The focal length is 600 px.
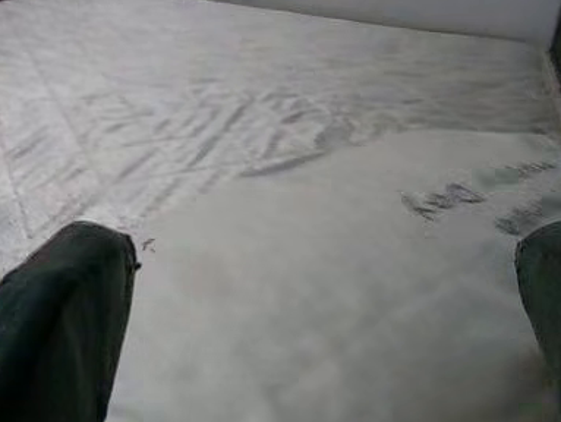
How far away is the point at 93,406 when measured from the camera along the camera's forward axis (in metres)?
0.085

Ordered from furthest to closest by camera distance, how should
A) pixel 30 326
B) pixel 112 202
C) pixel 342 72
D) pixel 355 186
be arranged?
pixel 342 72 → pixel 112 202 → pixel 355 186 → pixel 30 326

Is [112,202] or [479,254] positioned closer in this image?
[479,254]

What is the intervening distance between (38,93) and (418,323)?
0.800 m

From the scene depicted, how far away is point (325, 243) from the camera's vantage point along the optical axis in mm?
353

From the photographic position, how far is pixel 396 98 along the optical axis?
0.981 m

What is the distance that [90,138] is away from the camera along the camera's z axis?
813 mm

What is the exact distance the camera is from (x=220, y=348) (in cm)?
29.5

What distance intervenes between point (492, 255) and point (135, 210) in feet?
1.414

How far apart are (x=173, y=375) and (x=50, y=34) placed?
1.061 metres

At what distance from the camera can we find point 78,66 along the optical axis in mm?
1033

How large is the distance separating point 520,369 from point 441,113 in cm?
67.7

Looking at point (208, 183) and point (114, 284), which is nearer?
point (114, 284)

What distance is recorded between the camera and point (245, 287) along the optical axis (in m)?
0.325

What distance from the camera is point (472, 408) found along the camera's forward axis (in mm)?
295

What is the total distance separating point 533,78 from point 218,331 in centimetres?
97.5

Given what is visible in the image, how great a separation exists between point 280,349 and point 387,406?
5.7 cm

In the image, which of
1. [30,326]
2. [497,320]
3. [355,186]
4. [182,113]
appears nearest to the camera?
[30,326]

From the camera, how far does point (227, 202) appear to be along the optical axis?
418 mm

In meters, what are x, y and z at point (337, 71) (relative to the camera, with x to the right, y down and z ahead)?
(0.103, -0.252, 1.074)

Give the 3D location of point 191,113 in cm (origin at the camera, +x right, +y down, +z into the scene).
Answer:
(-13.4, -14.6, 89.6)

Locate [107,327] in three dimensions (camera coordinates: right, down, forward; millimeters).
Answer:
(-26, 18, 92)

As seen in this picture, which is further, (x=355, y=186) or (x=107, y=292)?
(x=355, y=186)
